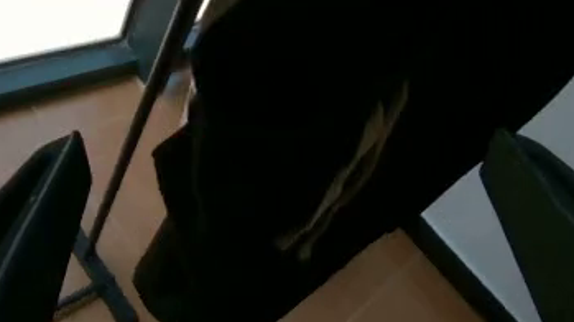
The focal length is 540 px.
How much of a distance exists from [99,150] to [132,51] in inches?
14.45

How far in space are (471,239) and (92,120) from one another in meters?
1.123

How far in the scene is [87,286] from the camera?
1126mm

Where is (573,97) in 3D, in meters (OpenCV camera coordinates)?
(0.679, -0.151, 1.315)

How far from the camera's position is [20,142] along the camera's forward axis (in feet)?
4.119

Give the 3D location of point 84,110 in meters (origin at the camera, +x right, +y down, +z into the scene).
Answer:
(-0.548, -0.136, 1.411)

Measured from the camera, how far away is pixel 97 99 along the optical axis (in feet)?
4.780

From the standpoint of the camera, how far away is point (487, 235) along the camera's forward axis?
154.9 centimetres

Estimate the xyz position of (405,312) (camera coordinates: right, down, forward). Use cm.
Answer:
(33.6, 43.7, 154.5)

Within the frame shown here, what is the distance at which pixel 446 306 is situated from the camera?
163.9 centimetres

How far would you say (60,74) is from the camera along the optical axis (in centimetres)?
139.0

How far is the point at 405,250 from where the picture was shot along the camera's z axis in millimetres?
1705

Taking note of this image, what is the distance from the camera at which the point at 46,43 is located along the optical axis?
4.686 ft

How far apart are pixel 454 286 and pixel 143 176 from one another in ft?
3.303

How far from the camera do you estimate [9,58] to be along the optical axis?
134.6cm
